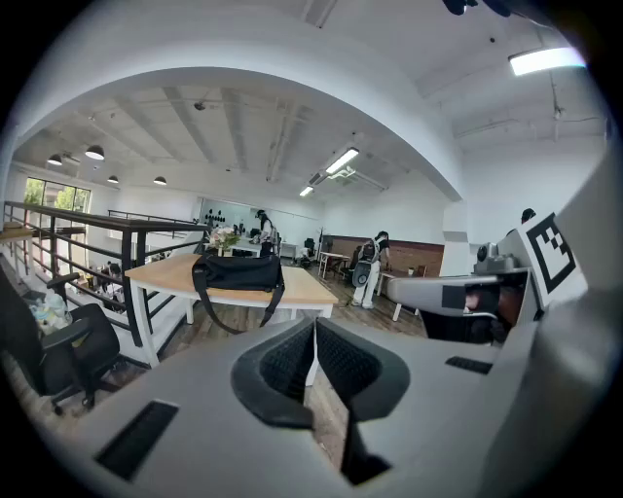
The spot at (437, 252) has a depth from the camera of 85.8 in.
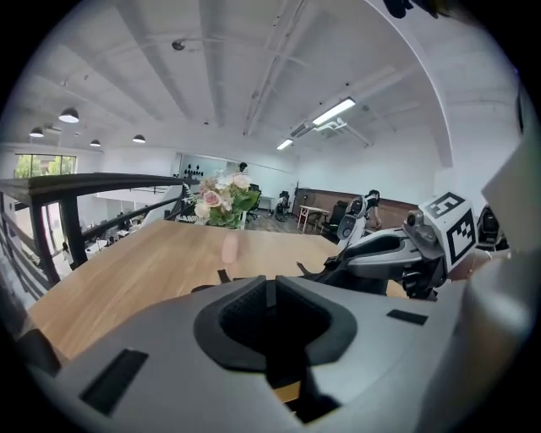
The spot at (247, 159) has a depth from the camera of 210.2 in.
